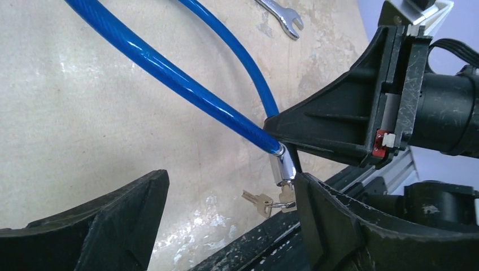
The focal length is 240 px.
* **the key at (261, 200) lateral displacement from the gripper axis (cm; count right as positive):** +2.4
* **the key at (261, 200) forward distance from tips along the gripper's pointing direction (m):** 0.016
